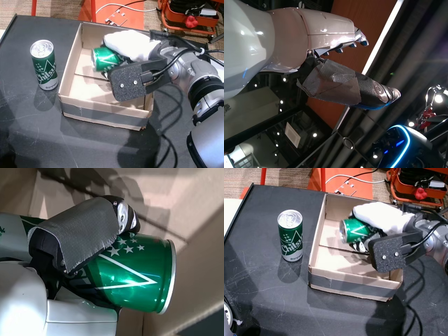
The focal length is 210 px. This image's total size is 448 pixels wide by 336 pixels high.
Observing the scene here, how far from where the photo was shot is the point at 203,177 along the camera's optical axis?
20.2 centimetres

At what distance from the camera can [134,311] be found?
0.277 metres

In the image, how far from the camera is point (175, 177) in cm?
20.3

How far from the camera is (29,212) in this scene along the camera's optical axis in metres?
0.255

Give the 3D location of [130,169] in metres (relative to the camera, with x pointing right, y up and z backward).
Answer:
(0.018, 0.080, -0.202)

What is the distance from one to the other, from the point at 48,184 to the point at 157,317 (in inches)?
7.55

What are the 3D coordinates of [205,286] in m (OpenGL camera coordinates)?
(0.082, -0.030, -0.198)

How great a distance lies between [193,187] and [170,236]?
0.065 metres

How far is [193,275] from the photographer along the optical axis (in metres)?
0.220

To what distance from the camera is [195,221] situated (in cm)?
23.8

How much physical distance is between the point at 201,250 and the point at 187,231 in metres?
0.032

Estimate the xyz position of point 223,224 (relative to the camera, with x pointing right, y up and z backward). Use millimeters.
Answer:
(107, 27, -212)

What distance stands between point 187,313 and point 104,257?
0.116 m

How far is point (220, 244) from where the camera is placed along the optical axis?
0.664 feet

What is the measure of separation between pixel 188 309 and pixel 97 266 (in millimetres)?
116

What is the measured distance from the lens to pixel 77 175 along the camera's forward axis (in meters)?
0.213

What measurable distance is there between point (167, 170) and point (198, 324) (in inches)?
11.65

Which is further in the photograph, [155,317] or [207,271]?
[155,317]

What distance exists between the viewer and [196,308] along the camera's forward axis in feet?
0.641
